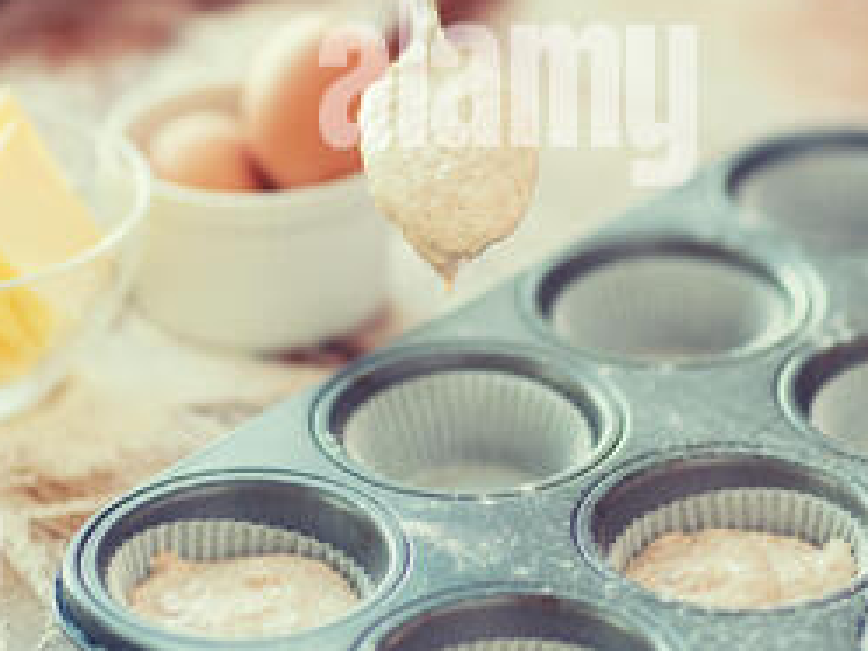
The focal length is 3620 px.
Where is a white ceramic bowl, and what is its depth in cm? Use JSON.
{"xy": [257, 250], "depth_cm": 102.3}
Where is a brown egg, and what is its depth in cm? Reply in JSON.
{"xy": [309, 99], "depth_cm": 102.3}
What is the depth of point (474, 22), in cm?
123.2
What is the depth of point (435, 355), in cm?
98.4
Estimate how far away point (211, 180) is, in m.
1.031
